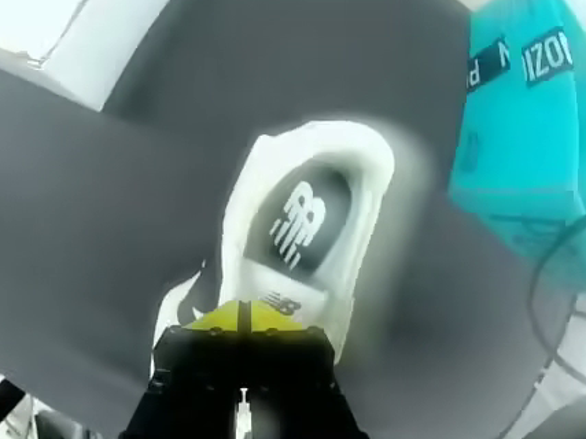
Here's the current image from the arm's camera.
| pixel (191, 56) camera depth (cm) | 21 |
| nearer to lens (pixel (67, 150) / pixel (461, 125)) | pixel (67, 150) |
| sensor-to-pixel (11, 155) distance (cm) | 17 |
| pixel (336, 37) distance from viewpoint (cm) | 24 |
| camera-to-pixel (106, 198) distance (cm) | 20 |
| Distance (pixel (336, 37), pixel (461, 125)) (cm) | 17 |
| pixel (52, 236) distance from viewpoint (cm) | 19 |
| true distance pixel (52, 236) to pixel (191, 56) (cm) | 21 |
